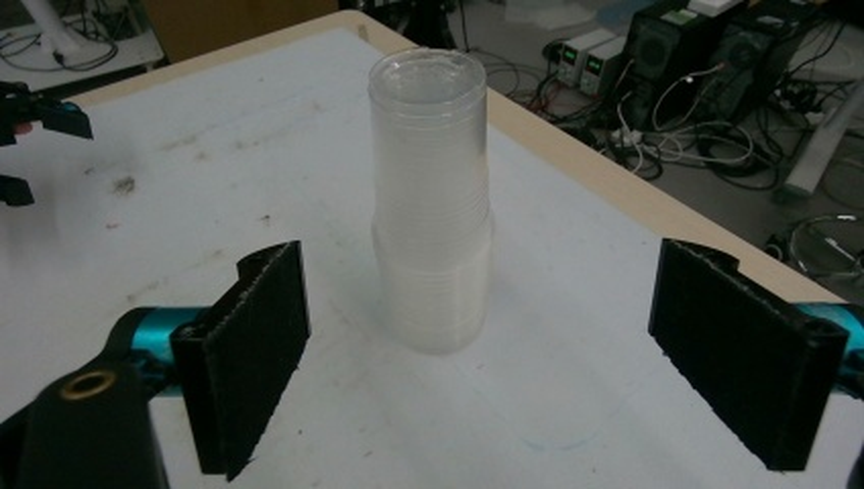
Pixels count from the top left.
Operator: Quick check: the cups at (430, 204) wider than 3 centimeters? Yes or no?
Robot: yes
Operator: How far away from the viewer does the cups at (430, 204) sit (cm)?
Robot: 20.2 centimeters
